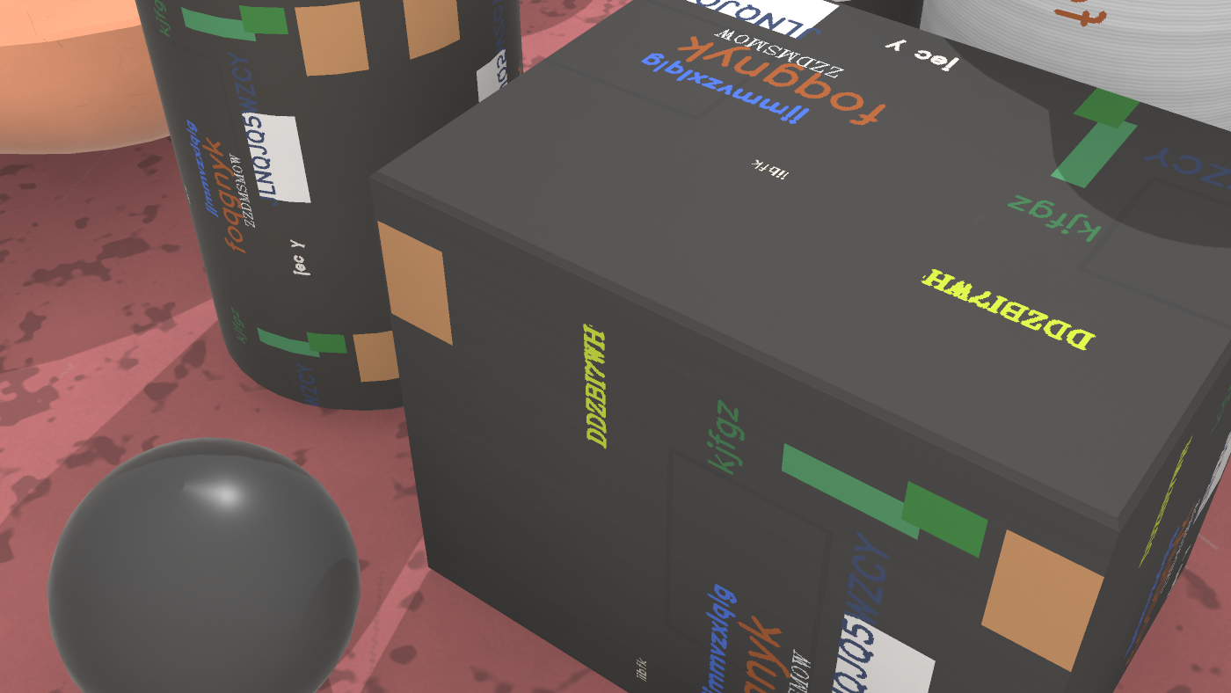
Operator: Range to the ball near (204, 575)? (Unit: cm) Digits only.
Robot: 18.2
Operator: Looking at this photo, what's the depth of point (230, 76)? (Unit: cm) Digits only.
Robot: 20.7
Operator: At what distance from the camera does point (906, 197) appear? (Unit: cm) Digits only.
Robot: 17.4
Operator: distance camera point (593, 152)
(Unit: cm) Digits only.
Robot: 18.1
